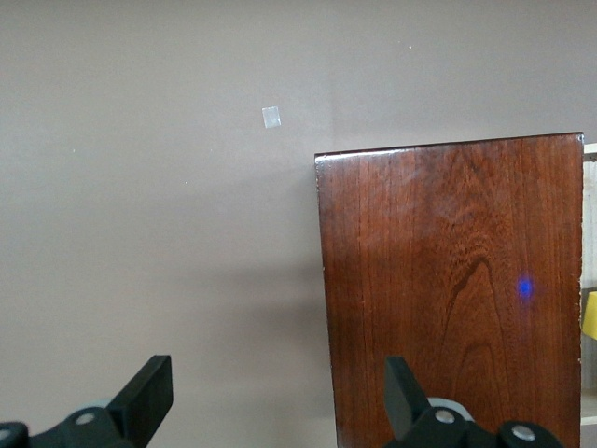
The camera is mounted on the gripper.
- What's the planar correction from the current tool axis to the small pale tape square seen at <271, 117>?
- Left 0.035 metres, up 0.195 metres
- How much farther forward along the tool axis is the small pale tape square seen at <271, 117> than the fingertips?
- 0.398 metres
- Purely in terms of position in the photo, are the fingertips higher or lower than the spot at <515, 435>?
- Higher
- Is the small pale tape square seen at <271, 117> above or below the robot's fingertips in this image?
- Above
